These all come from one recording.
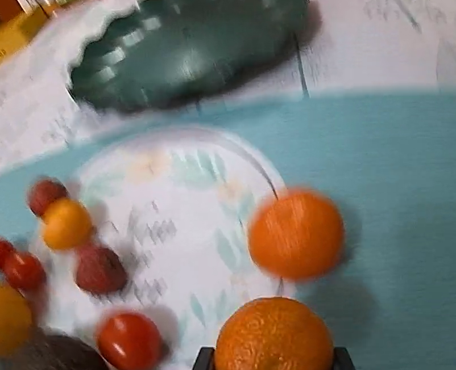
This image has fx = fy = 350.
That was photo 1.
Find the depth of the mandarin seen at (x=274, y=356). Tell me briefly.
9.2 cm or so.

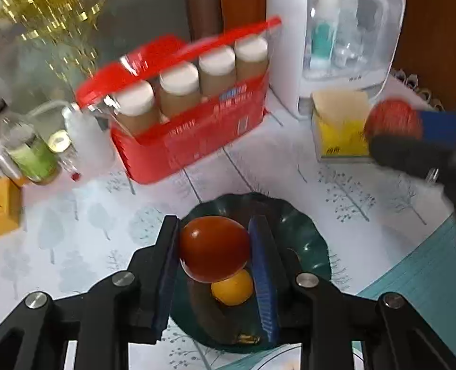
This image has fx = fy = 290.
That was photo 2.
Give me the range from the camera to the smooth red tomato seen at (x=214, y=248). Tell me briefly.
The smooth red tomato seen at (x=214, y=248) sits about 10.8 cm away.

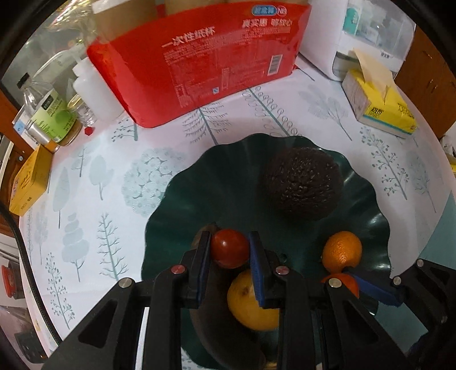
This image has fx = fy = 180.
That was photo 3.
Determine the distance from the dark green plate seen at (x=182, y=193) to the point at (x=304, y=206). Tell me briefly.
Roughly 10.4 cm.

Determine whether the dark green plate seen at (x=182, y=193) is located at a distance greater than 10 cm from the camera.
yes

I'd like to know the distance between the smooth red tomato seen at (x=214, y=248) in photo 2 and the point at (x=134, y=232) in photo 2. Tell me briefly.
Just about 37.6 cm.

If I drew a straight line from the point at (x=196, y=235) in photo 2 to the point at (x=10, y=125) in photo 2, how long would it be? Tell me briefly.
Roughly 47.7 cm in a straight line.

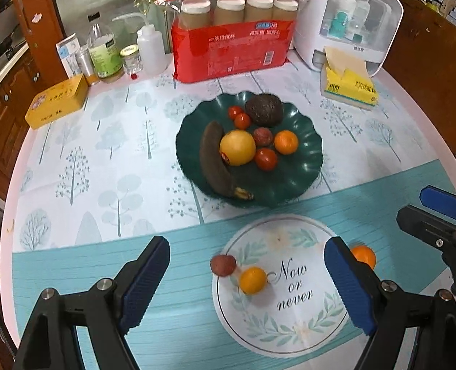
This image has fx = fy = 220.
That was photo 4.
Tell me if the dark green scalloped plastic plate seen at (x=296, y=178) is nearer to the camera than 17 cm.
no

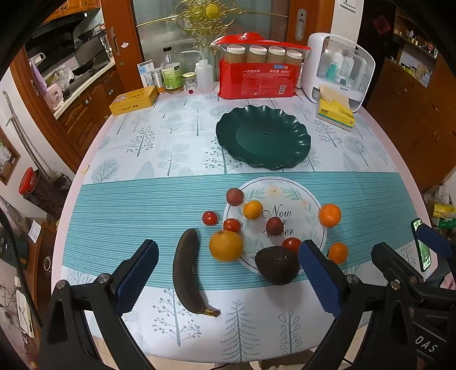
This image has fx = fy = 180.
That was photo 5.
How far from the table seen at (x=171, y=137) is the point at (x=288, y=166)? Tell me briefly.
My estimate is 30.9 cm.

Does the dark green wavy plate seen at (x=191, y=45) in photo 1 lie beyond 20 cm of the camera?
yes

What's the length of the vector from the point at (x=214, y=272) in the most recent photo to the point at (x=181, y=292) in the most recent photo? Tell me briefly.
That's roughly 6.6 cm.

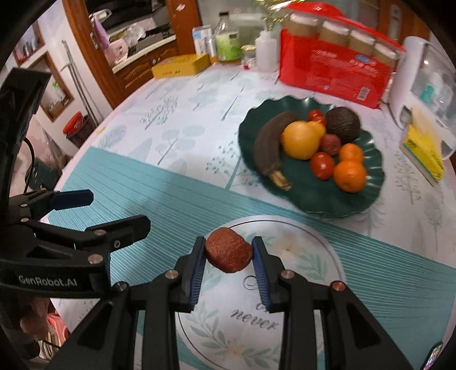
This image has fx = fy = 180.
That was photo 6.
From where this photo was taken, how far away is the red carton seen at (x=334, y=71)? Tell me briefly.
Approximately 25.6 cm.

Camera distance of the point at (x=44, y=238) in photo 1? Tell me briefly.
It's about 21.0 cm away.

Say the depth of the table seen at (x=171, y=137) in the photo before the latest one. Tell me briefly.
Maybe 44.0 cm.

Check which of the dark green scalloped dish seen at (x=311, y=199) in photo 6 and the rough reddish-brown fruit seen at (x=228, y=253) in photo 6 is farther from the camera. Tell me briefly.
the dark green scalloped dish

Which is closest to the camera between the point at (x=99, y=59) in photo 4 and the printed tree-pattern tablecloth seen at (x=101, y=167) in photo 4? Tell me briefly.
The printed tree-pattern tablecloth seen at (x=101, y=167) in photo 4, it seems.

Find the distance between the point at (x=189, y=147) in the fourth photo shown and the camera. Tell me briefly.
About 35.0 cm from the camera.

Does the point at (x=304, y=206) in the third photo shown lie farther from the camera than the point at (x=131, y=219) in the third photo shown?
no

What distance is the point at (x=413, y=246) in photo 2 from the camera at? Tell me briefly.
Looks like 40.7 cm.

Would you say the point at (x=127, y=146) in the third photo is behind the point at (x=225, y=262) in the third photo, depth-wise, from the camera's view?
yes

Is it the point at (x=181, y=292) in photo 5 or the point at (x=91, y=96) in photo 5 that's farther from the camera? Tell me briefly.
The point at (x=91, y=96) in photo 5 lies farther out.

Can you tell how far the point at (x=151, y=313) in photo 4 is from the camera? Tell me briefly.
About 24.5 cm from the camera.

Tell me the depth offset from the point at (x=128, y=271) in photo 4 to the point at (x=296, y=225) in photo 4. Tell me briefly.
Looks like 22.4 cm.

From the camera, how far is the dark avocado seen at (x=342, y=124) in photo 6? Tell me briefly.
20.8 cm, roughly.

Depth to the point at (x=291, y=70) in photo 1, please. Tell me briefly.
26.1 cm from the camera.

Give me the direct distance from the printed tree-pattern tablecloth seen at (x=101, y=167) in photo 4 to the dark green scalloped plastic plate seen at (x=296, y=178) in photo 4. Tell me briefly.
33.4 cm or so.

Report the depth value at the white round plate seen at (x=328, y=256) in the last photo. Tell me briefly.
It's about 17.2 cm away.

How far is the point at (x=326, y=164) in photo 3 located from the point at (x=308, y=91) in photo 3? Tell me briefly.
It's about 18.9 cm.

